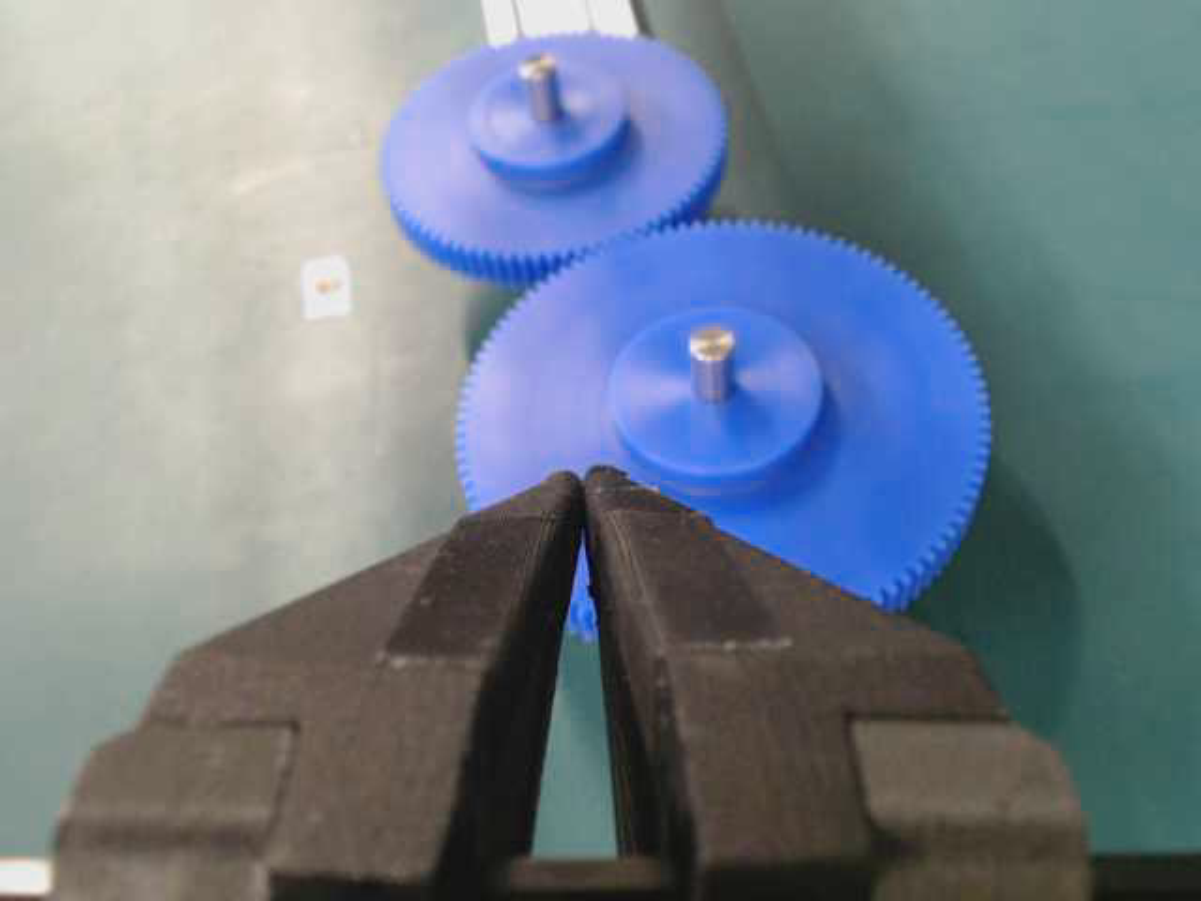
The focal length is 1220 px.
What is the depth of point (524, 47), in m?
0.454
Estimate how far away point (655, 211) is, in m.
0.394
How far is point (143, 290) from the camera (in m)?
0.473
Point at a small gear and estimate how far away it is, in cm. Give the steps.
Location: (545, 149)
Edge pixels: (393, 211), (711, 83)
Size in the image = √((711 - 393)² + (211 - 83)²) = 343 px
Real size ≈ 12.2 cm
Depth = focal length · real size / size in the image = 1220 · 12.2 / 343 = 43.4 cm
